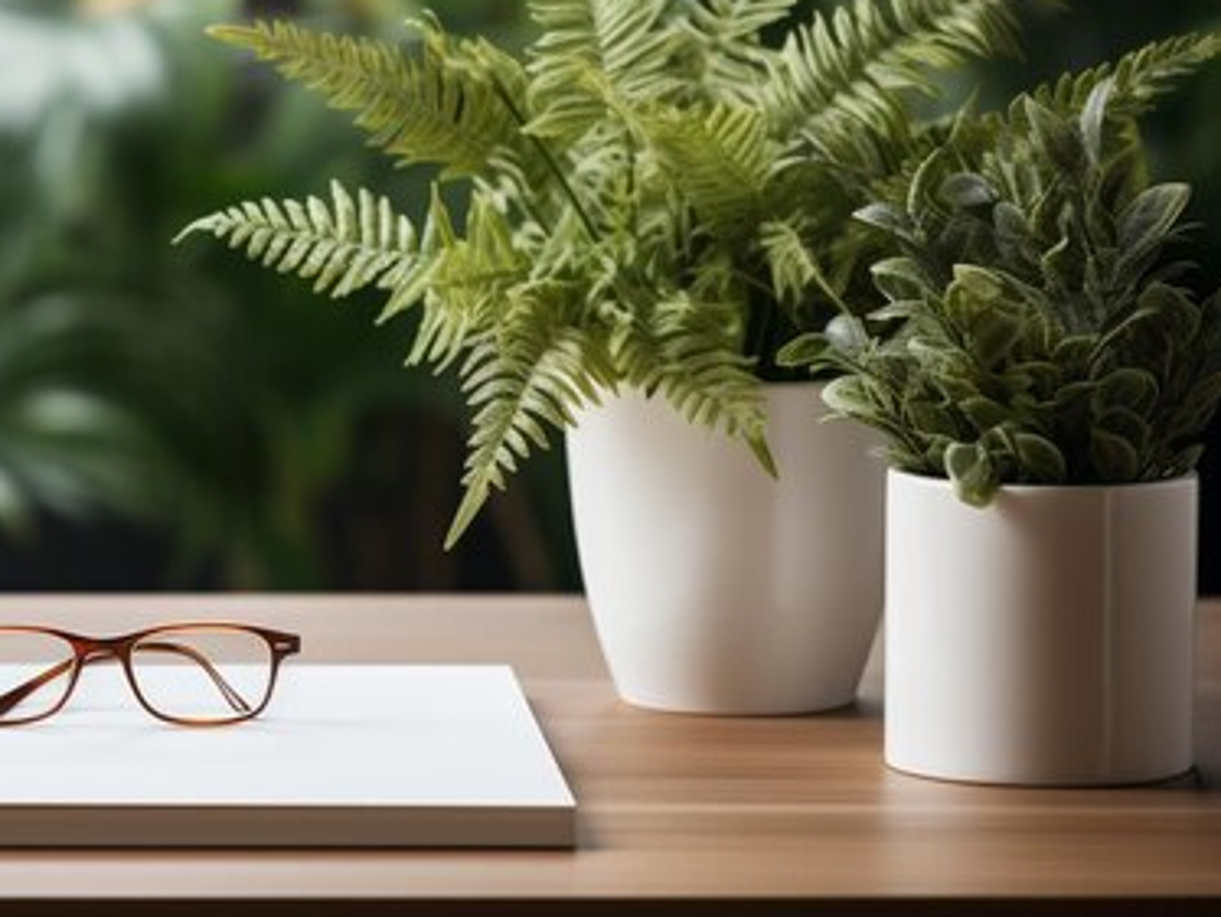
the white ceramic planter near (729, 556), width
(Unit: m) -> Looks like 0.13 m.
